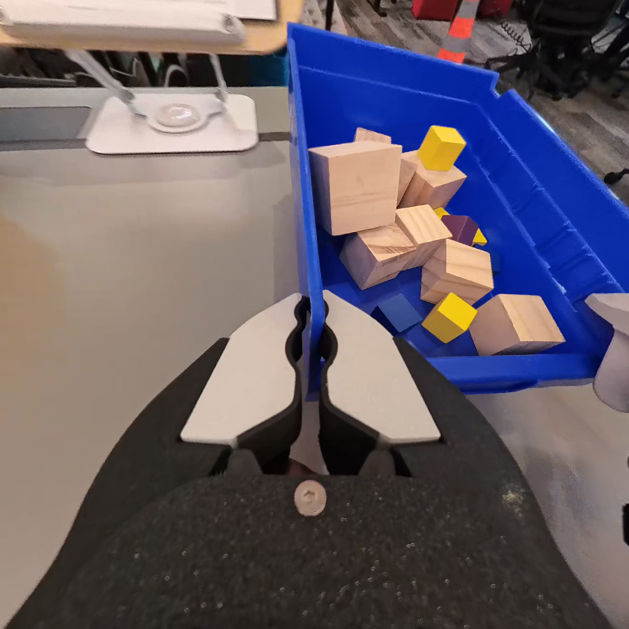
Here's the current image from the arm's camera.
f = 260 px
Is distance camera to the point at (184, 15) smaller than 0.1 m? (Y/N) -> N
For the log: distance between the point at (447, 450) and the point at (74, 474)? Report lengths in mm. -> 238 mm
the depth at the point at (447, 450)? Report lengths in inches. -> 2.4 in
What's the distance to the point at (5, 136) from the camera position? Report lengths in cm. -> 35.9 cm
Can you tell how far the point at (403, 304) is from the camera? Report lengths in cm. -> 19.6 cm
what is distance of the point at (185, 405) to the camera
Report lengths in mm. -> 71 mm
